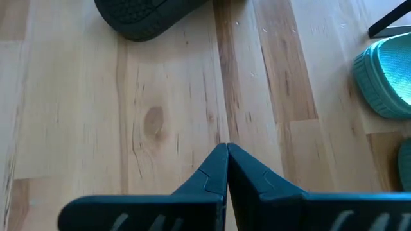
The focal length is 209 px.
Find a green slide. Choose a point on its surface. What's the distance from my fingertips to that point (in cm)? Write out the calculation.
Where the fingertips would meet: pixel (229, 151), depth: about 10.9 cm
Green slide: pixel (385, 76), depth: about 18.0 cm
Ahead = object depth - fingertip depth = 18.0 - 10.9 = 7.1 cm
Right of the fingertips: about 14.4 cm
Down from the fingertips: about -5.3 cm
Distance = sqrt(ahead^2 + right^2 + down^2) = sqrt(7.1^2 + 14.4^2 + (-5.3)^2) = 16.9 cm
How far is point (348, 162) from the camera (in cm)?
19.1
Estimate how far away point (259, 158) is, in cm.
18.5
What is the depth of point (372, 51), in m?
0.19
